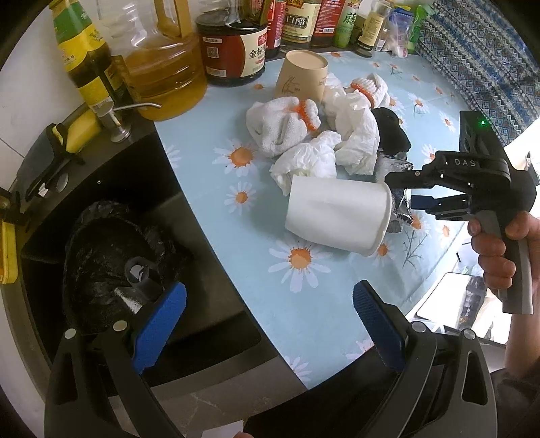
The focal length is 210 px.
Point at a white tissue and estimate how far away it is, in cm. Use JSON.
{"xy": [312, 158], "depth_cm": 19.5}
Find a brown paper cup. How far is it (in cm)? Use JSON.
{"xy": [302, 75], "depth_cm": 18.5}
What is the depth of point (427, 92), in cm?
32.9
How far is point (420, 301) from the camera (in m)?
0.21
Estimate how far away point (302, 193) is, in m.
0.17
